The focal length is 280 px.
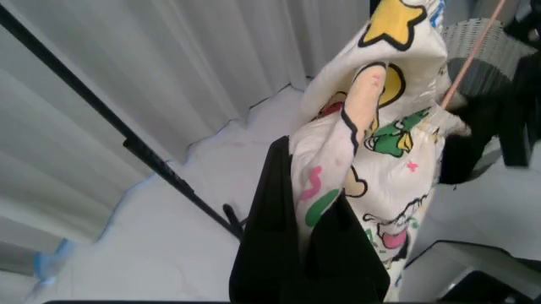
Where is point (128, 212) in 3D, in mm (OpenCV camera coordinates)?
(-713, 299, 1418)

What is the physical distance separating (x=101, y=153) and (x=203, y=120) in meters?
0.50

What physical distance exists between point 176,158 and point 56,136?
51.7 cm

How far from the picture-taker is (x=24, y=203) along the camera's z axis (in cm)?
113.1

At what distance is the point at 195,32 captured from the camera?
110.7 cm

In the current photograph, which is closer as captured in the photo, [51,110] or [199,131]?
[51,110]

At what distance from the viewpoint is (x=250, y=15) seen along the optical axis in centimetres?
116.9

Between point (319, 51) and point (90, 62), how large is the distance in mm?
1035

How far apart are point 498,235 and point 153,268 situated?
1350mm

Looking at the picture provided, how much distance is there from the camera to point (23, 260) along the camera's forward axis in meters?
1.26

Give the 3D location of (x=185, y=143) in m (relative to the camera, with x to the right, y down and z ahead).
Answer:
(-0.440, -0.062, 1.488)

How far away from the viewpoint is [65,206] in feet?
4.25

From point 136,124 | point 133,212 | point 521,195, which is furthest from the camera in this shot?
point 133,212

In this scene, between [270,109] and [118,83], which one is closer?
[118,83]

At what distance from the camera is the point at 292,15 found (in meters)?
1.23

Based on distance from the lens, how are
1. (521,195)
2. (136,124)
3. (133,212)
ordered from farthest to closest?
(133,212)
(136,124)
(521,195)

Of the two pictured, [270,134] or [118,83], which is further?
[270,134]

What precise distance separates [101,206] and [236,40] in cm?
110.6

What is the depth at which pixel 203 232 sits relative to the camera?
49.23 inches

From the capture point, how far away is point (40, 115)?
3.322 feet

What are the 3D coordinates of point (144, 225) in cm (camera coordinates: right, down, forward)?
(-59.9, 35.1, 134.8)

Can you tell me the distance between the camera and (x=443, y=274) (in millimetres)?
714

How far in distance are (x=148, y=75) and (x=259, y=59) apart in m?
0.55
